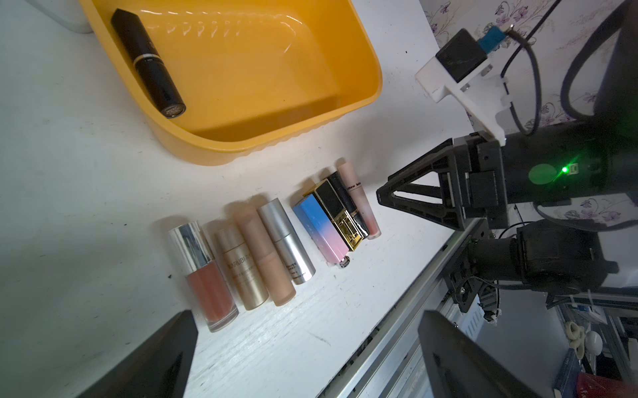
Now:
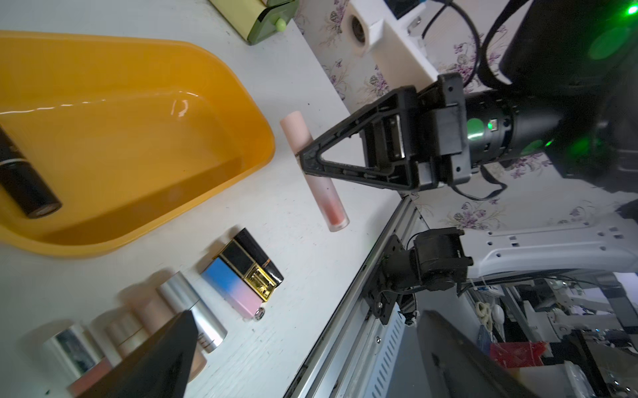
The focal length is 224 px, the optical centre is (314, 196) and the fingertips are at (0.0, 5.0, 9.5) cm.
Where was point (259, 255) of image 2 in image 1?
[347, 203]
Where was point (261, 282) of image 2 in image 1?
[349, 230]
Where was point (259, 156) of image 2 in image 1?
[360, 94]
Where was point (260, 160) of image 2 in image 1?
[361, 98]
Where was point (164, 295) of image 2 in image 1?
[263, 217]
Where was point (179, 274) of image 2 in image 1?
[277, 201]
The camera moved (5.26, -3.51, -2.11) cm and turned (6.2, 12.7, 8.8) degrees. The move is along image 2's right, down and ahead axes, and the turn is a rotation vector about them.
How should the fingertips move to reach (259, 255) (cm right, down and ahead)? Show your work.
In image 1: (347, 203)
Lens distortion: small
Without the rotation = (347, 203) rotated by (-6.2, -12.7, -8.8) degrees = (300, 226)
Shift in x = 300 - 259 = 41 px
Pixels from centre = 300 - 314 = -14 px
Depth = (focal length × move right - pixels from centre × move ahead) / shift = (224 × 5.26 - (-14) × (-2.11)) / 41 = (1178.24 - 29.54) / 41 = 1148.7 / 41 = 28.0 cm
Right of the camera ≈ -7.0 cm
Down from the camera ≈ 7.0 cm
Offset = (right, down, depth) - fingertips = (-7.0, 7.0, 28.0) - (0.0, 5.0, 9.5) = (-7.0, 2.0, 18.5) cm
Would closing now pinch that exact spot? no
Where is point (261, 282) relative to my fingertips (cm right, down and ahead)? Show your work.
In image 1: (349, 230)
Lens distortion: small
Without the rotation = (349, 230) rotated by (-6.2, -12.7, -8.8) degrees = (306, 253)
Shift in x = 306 - 261 = 45 px
Pixels from centre = 306 - 314 = -8 px
Depth = (focal length × move right - pixels from centre × move ahead) / shift = (224 × 5.26 - (-8) × (-2.11)) / 45 = (1178.24 - 16.88) / 45 = 1161.36 / 45 = 25.8 cm
Right of the camera ≈ -6.2 cm
Down from the camera ≈ 9.3 cm
Offset = (right, down, depth) - fingertips = (-6.2, 9.3, 25.8) - (0.0, 5.0, 9.5) = (-6.2, 4.3, 16.3) cm
Would closing now pinch that exact spot? no
